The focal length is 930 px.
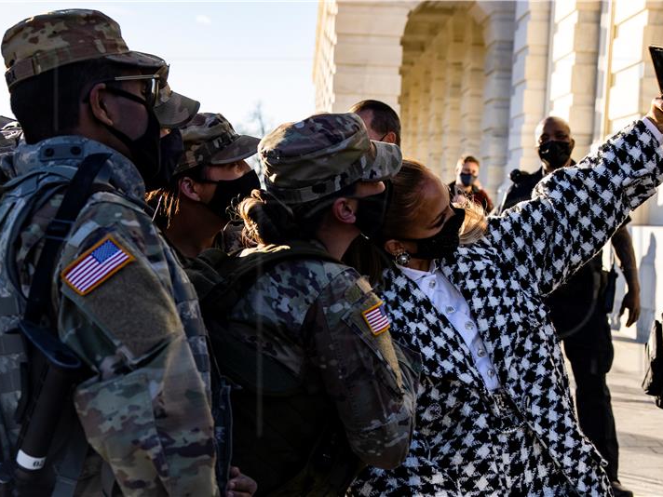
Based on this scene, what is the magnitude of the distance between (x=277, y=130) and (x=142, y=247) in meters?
0.63

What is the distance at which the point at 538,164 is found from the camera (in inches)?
592

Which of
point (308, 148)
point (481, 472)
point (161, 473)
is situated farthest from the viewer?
point (481, 472)

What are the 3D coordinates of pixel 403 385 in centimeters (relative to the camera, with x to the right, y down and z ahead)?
(16, 30, 206)

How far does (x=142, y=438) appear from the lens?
1.58 meters

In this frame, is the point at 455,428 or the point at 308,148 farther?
the point at 455,428

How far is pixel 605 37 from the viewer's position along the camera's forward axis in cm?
1201

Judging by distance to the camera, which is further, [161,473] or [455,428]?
[455,428]

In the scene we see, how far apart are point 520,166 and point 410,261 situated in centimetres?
1293

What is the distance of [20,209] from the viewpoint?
1.68 m

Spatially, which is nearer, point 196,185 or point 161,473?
point 161,473

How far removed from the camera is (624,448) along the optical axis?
5964 mm

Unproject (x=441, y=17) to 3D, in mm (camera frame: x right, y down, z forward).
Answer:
(2750, -5765, 23102)

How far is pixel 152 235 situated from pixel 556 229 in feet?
4.94

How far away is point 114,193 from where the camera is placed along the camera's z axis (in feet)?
5.60

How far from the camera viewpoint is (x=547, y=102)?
14676 mm

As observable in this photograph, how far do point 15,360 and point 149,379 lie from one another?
27 centimetres

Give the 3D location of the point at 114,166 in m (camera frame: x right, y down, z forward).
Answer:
(-0.41, -0.16, 1.76)

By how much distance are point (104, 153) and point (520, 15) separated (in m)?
14.8

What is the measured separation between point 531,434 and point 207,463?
128cm

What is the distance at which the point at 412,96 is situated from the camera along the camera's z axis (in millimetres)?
34521

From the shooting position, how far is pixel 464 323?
2674 mm

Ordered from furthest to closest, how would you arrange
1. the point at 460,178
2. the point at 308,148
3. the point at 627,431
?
the point at 460,178 > the point at 627,431 > the point at 308,148
